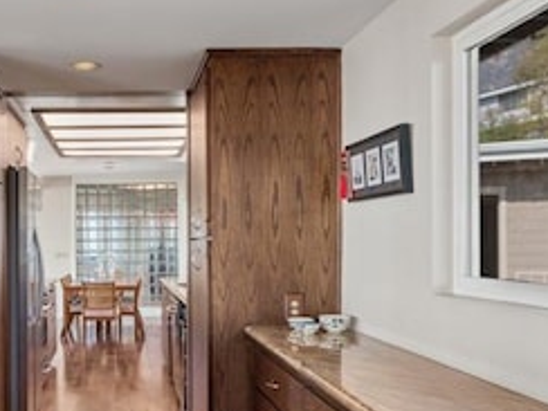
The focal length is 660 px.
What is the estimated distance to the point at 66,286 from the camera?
8.64 m

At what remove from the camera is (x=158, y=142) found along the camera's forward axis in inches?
277

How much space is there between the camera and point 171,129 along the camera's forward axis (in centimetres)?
617

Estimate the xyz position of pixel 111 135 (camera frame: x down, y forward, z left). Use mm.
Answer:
(-690, 6405, 1629)

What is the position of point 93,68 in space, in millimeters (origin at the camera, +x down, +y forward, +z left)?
(-734, 3458, 976)

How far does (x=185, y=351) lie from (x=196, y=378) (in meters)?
1.02

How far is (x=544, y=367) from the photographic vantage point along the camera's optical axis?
1.86 metres

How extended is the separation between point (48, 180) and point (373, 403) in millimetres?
9435

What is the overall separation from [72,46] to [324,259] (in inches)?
62.6

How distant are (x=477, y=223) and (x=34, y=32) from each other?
1.96 meters

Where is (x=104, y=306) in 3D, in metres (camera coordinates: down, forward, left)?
(1.37, 8.63, 2.31)

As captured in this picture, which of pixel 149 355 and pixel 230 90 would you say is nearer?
pixel 230 90

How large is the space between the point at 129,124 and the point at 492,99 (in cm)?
394

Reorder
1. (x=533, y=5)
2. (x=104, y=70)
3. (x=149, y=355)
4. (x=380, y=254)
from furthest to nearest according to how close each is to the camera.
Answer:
(x=149, y=355)
(x=104, y=70)
(x=380, y=254)
(x=533, y=5)

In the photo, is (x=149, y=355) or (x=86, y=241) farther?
(x=86, y=241)

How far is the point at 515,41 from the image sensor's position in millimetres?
2289

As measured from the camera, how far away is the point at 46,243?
402 inches

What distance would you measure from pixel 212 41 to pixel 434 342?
5.40 ft

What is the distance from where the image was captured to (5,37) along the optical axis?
113 inches

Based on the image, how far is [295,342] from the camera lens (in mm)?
2707

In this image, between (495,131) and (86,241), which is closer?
(495,131)

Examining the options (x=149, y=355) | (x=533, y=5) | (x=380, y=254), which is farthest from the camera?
(x=149, y=355)

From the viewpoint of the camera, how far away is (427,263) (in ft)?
8.36
